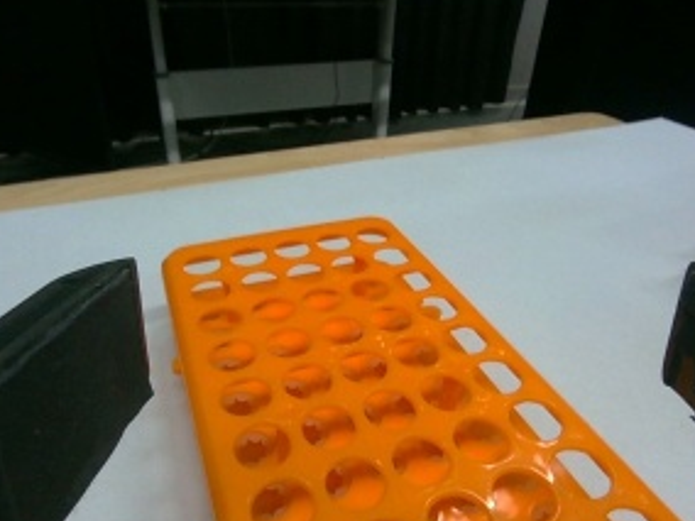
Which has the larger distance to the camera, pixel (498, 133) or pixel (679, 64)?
pixel (679, 64)
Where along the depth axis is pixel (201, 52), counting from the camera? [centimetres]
187.6 centimetres
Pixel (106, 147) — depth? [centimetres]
160.6 centimetres
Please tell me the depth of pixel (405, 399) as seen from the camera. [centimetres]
19.0 centimetres
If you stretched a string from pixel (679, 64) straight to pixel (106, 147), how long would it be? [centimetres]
152.3 centimetres
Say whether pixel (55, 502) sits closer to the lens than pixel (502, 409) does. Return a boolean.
true
